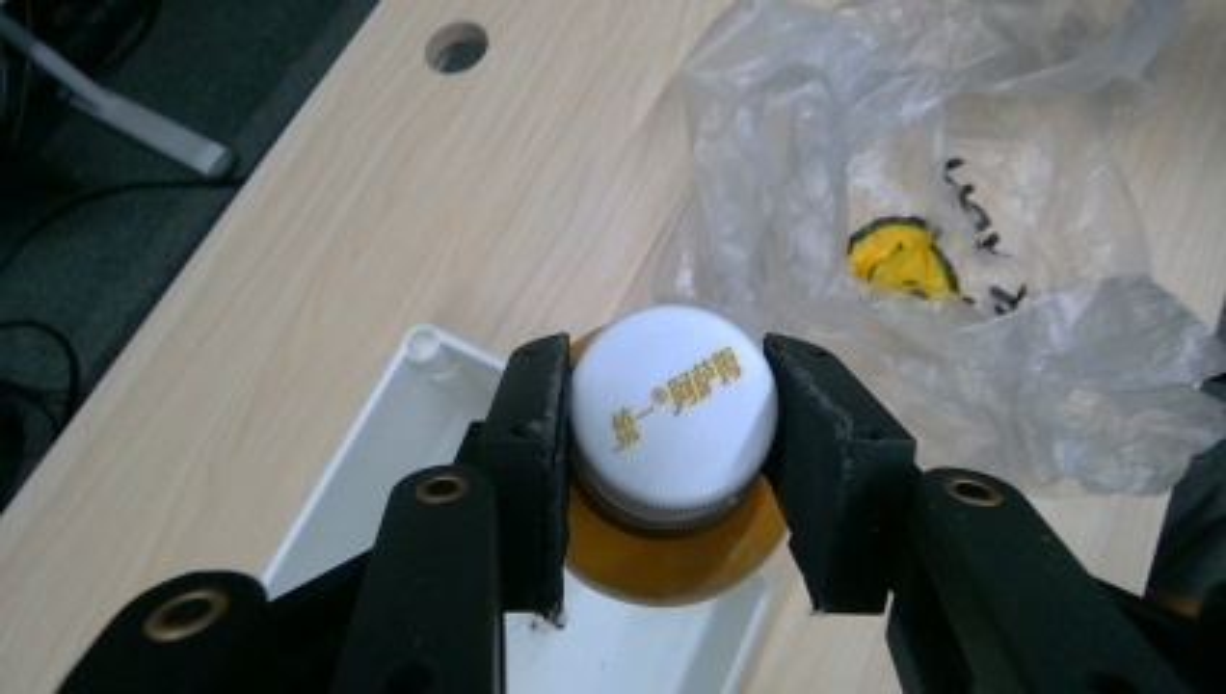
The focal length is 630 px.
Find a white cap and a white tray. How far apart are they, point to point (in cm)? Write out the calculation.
White cap: at (675, 412), depth ≈ 9.1 cm
White tray: at (628, 646), depth ≈ 32.7 cm
Gap across the image ≈ 14.7 cm
Depth gap = 32.7 - 9.1 = 23.6 cm
Straight-line distance = √(gap across the image² + depth gap²) = √(14.7² + 23.6²) = 27.8 cm
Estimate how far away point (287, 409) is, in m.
0.40
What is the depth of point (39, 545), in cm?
38.8
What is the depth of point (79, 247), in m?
1.32
